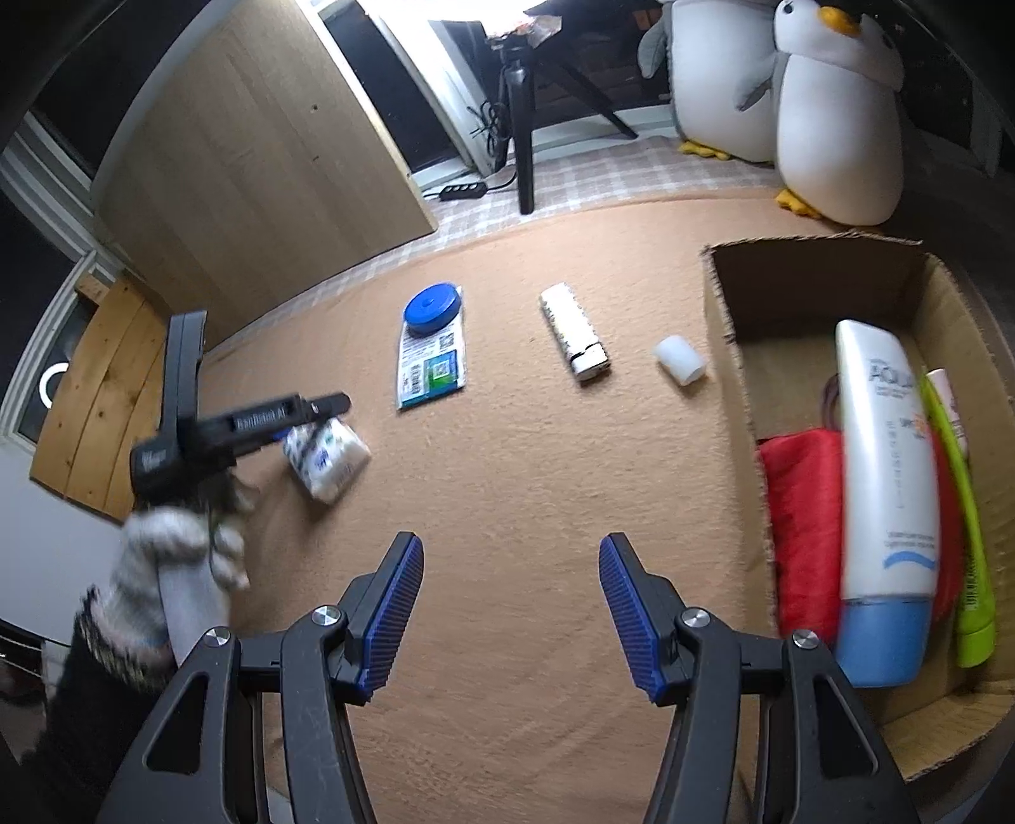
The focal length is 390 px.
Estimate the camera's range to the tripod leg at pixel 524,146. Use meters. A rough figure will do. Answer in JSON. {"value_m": 0.31}
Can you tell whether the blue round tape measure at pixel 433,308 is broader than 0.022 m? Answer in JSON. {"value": true}
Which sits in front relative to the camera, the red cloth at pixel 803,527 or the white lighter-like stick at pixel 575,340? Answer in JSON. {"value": "red cloth"}
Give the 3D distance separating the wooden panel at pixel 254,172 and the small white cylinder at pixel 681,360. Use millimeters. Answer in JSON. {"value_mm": 517}
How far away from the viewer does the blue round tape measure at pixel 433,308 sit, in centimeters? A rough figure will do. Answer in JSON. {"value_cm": 30}
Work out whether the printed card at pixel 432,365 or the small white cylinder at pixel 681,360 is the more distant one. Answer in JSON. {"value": "printed card"}
